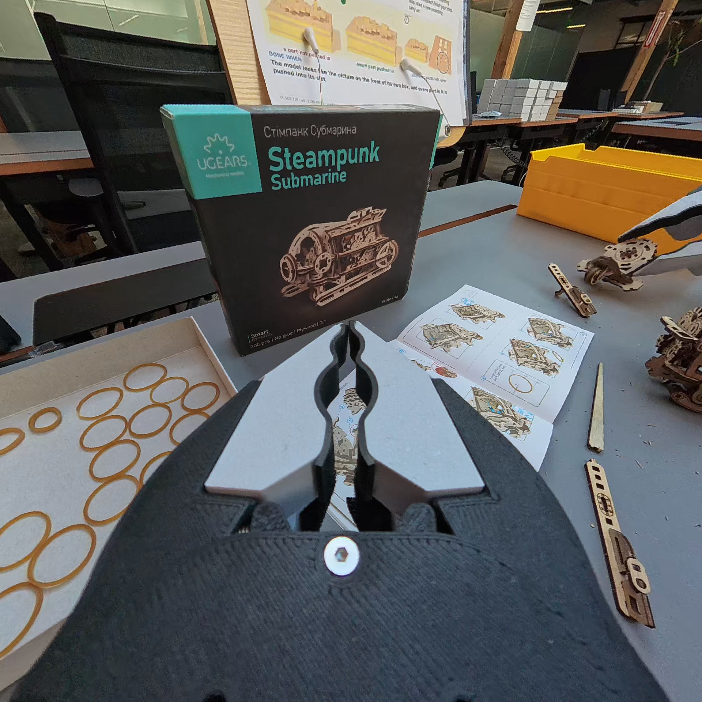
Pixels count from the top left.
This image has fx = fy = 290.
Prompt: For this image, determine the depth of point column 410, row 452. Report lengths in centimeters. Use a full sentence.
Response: The distance from the camera to point column 410, row 452 comes out to 7.2 cm.

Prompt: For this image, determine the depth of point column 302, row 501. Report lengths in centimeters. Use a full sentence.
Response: The distance from the camera to point column 302, row 501 comes out to 7.2 cm.

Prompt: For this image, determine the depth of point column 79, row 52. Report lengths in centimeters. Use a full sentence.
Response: The distance from the camera to point column 79, row 52 comes out to 71.9 cm.

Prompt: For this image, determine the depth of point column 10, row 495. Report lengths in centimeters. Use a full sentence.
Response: The distance from the camera to point column 10, row 495 comes out to 17.1 cm.

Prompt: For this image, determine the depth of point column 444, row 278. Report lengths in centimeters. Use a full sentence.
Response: The distance from the camera to point column 444, row 278 comes out to 38.0 cm.

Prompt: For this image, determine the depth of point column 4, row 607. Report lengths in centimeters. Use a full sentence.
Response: The distance from the camera to point column 4, row 607 comes out to 13.6 cm.

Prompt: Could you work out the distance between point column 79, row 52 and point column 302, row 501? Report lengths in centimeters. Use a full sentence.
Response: In the real scene, point column 79, row 52 and point column 302, row 501 are separated by 119.6 cm, point to point.

